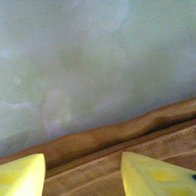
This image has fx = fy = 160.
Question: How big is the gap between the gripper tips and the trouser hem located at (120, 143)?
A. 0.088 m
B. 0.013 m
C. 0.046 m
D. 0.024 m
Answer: D

